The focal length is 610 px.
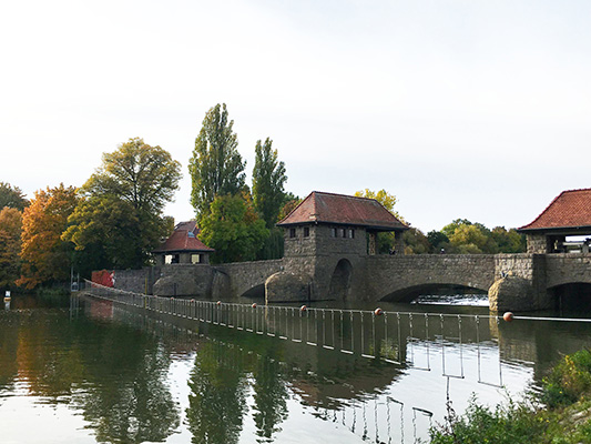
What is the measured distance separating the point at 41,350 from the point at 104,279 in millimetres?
38831

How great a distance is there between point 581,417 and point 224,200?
49088mm

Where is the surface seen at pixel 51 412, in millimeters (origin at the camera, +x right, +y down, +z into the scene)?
(-5226, 4073, 13126)

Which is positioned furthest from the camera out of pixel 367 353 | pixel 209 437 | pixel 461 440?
pixel 367 353

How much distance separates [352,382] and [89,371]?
7752 millimetres

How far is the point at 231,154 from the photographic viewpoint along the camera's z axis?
194 feet

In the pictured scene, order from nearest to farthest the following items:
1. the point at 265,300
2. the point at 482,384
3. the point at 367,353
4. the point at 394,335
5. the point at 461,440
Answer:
the point at 461,440
the point at 482,384
the point at 367,353
the point at 394,335
the point at 265,300

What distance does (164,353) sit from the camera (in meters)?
21.1

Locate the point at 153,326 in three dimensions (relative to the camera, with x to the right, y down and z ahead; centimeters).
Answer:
(-692, 511, 2990)

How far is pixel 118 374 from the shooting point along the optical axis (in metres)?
17.1

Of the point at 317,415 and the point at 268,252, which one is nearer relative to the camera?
the point at 317,415

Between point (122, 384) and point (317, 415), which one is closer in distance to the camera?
point (317, 415)

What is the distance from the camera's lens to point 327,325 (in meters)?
28.9

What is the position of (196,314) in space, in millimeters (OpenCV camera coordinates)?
(-5877, 5513, 36515)

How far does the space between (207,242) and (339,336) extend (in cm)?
3580

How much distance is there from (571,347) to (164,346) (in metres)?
14.2

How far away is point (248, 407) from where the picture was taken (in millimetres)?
13302

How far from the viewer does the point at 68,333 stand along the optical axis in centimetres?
2780

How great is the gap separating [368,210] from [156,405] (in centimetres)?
3622

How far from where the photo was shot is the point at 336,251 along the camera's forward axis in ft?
145

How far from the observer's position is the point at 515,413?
1065 cm

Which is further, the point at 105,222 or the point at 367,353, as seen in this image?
the point at 105,222

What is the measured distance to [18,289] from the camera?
6941cm
